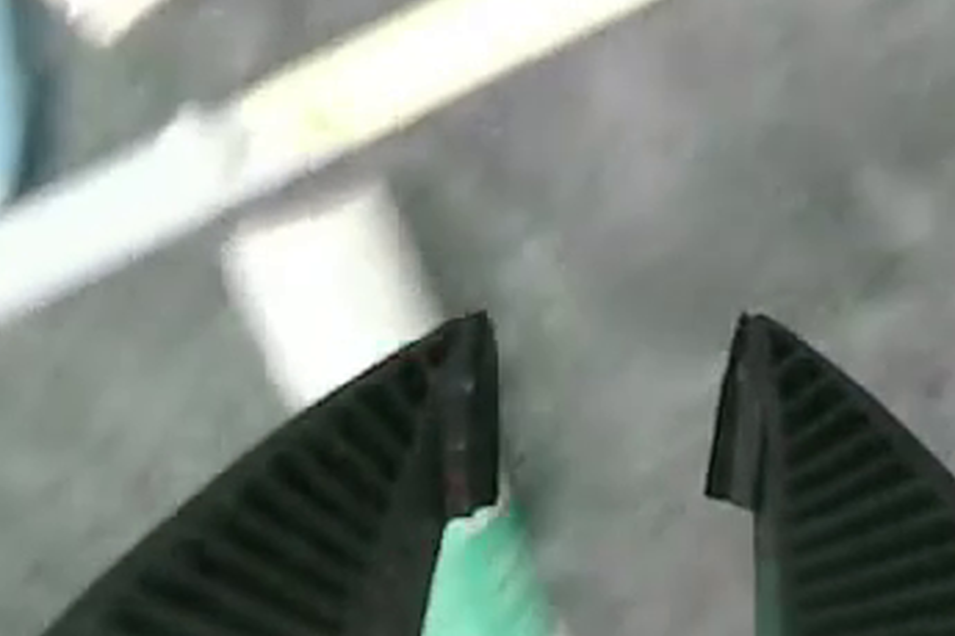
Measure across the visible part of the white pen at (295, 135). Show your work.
True span: about 1.3 cm
Edges: (268, 80), (312, 169)
Span in pixels = sqrt((312 - 268)^2 + (169 - 80)^2) = 99 px
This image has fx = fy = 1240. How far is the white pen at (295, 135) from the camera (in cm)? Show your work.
Depth = focal length * true span / span in pixels = 1240 * 1.3 / 99 = 16.3 cm
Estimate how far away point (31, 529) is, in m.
0.185
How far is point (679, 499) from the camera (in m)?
0.184
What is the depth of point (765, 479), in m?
0.108
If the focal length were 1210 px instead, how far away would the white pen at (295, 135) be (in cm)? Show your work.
Depth = focal length * true span / span in pixels = 1210 * 1.3 / 99 = 15.9 cm
